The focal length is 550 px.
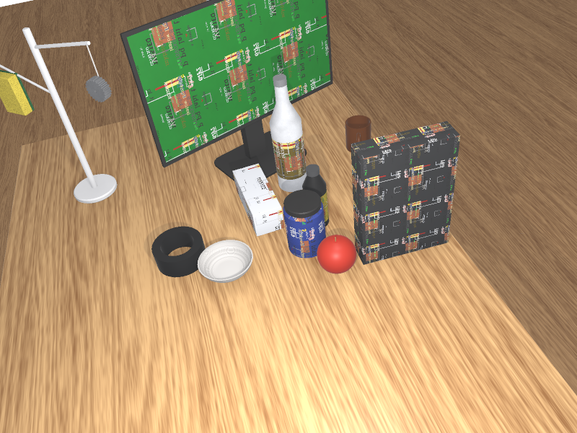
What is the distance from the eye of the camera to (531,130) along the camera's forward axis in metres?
2.71

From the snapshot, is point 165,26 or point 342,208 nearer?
point 165,26

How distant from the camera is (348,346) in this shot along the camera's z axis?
1046 millimetres

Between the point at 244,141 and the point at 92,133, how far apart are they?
1.815 feet

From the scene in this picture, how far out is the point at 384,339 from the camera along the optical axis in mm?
1048

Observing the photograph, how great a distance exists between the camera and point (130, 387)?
3.379 feet

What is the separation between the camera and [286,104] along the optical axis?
1.27 meters

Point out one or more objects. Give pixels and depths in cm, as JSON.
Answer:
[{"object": "bottle", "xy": [287, 139], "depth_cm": 130.2}, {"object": "box", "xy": [258, 200], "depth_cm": 129.2}, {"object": "bowl", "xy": [225, 260], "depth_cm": 124.5}, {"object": "mug", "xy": [357, 133], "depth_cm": 145.0}]

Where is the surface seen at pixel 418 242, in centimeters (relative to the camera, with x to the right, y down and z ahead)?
(28.0, 5.5, 119.1)

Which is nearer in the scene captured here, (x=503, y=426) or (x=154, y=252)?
(x=503, y=426)

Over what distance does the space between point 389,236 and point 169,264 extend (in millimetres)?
476

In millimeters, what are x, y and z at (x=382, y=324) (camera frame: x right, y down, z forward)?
(183, 209, 1074)

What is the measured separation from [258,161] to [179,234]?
1.137 ft

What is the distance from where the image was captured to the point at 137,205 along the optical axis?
4.716ft

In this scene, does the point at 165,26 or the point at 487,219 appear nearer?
the point at 165,26

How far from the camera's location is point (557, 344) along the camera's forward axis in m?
1.82

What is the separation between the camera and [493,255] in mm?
2136

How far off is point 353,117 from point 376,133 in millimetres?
1379
